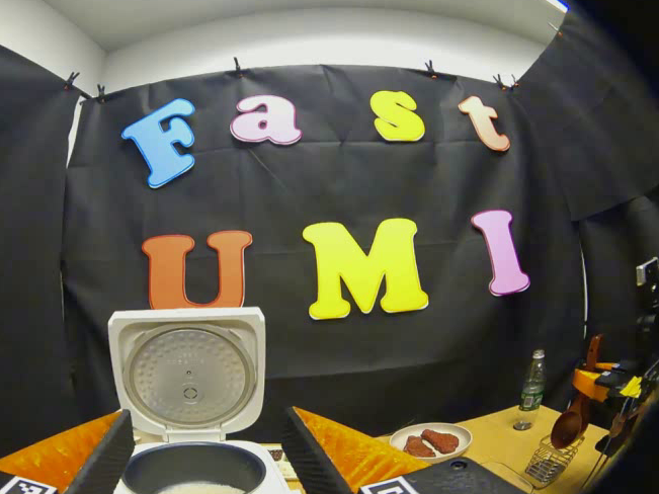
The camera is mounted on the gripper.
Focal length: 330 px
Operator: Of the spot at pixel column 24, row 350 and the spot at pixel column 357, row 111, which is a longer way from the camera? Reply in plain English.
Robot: The spot at pixel column 357, row 111, by depth.
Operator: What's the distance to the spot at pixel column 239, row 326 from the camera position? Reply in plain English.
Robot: 41.1 cm, roughly.
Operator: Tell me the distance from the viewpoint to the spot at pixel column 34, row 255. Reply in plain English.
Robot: Estimated at 57.5 cm.
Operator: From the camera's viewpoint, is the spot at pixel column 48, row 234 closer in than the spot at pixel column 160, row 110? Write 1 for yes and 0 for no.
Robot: 1
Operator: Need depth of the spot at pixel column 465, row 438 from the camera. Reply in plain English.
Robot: Estimated at 55.2 cm.
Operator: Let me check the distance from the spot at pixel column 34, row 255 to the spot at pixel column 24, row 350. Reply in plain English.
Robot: Around 29.5 cm, point to point.
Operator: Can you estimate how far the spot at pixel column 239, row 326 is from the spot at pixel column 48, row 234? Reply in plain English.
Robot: approx 69.1 cm
